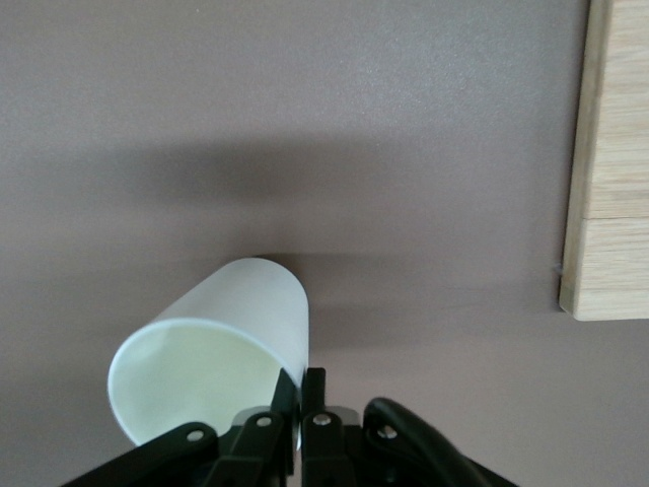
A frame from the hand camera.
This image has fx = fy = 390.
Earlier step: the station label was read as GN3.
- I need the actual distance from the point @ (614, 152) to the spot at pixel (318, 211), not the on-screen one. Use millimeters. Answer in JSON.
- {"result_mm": 139}
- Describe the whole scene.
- A plain white cup lies on its side on a smooth grey surface, with its open end facing the lower left. Black gripper fingers reach in from the bottom edge and meet the cup's rim. Part of a pale wooden object is visible at the upper right, and soft shadows fall across the surface.
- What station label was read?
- The station label was read as GN3.
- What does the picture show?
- A black gripper is at the rim of a white cup lying on a grey surface, with a light wooden object at the right edge.
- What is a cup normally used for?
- Holding drinks.
